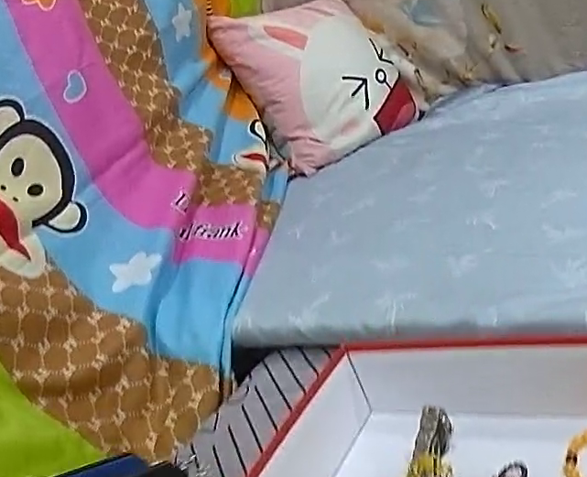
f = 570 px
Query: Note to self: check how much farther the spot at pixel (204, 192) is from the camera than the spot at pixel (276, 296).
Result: 239 millimetres
